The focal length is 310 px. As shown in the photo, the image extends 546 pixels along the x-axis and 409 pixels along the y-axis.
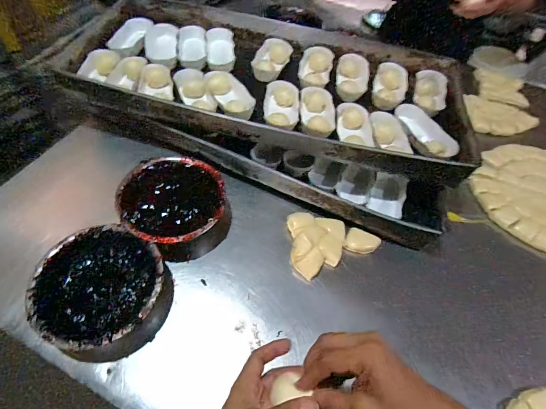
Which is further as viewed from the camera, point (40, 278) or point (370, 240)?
point (370, 240)

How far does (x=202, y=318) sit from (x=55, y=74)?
590 millimetres

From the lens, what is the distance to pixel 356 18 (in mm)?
2326

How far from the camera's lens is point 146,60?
0.696 meters

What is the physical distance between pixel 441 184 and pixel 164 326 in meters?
0.585

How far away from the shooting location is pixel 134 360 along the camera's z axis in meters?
0.438

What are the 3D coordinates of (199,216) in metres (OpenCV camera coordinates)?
(-0.124, 0.021, 0.522)

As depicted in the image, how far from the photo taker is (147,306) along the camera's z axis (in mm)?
422

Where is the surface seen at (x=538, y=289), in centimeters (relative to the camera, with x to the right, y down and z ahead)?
(46.7, 15.2, 58.1)

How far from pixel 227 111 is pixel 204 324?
409 millimetres

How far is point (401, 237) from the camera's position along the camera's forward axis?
2.010 feet

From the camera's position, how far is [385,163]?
0.655 meters

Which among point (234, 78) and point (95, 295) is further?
point (234, 78)

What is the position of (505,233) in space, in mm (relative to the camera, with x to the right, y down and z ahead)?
(460, 60, 654)

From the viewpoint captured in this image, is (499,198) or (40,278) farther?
(499,198)

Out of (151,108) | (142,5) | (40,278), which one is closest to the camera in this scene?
(40,278)

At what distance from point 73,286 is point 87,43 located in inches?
21.49

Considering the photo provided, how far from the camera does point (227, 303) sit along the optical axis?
1.651ft

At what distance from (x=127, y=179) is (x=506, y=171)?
31.41 inches

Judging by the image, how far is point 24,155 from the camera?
0.610 metres

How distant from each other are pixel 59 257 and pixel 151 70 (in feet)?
1.449

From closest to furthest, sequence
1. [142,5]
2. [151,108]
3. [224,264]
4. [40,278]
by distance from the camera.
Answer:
[40,278]
[224,264]
[151,108]
[142,5]

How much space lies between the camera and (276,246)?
59.4cm
